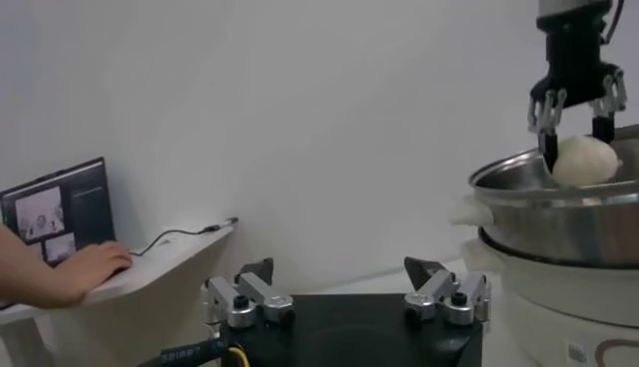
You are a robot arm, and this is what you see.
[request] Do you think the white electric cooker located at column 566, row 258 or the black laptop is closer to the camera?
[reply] The white electric cooker.
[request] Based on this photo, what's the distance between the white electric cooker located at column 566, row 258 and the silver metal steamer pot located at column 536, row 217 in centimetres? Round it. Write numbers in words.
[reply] Four centimetres.
